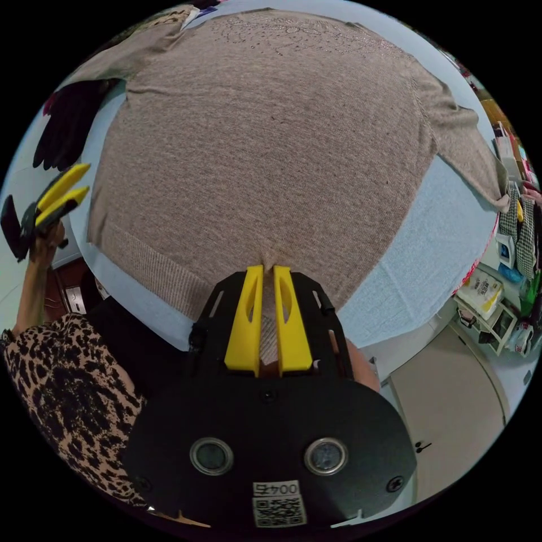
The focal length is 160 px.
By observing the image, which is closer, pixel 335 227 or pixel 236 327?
pixel 236 327

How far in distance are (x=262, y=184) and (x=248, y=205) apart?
0.024m

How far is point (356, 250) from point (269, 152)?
12.4 centimetres

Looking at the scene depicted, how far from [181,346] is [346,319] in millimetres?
291

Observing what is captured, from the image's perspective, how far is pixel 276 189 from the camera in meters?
0.130

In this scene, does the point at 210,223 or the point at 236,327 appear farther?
the point at 210,223

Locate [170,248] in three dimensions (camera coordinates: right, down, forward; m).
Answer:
(-0.123, -0.034, 0.168)

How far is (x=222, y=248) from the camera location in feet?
0.525

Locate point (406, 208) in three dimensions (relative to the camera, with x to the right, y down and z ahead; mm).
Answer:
(136, -68, 115)

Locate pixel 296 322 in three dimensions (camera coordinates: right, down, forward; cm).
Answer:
(1.2, 2.3, 7.6)

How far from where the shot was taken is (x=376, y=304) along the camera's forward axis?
162 millimetres

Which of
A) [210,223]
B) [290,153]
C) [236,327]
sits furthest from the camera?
[210,223]

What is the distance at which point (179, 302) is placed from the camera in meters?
0.200

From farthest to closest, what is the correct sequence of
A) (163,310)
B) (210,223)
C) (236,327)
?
(163,310) > (210,223) > (236,327)

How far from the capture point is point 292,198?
131 mm

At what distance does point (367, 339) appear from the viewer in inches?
7.27

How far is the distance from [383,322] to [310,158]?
0.676 ft

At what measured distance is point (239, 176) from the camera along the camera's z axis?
0.129 m

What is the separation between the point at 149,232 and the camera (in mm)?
164

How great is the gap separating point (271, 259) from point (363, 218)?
0.326 feet

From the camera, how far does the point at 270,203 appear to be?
0.136m

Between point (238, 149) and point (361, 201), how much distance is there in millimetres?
124

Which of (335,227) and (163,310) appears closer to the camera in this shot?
(335,227)
